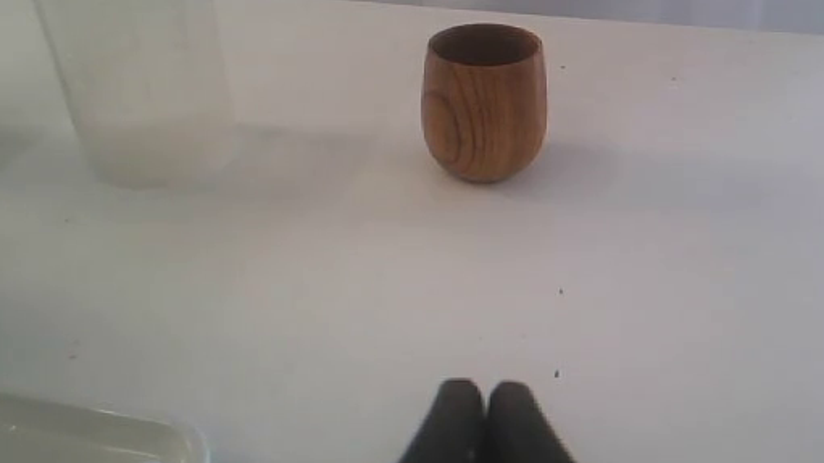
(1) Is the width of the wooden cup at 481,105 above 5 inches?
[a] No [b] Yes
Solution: a
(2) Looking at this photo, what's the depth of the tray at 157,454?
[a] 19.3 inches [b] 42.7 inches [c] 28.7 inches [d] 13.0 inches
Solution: d
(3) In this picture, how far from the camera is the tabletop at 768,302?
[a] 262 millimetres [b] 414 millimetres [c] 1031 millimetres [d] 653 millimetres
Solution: b
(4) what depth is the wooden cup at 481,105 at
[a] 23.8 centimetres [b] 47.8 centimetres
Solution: b
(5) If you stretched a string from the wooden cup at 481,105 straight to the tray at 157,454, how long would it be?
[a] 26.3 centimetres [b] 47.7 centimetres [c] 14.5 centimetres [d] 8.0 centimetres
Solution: a
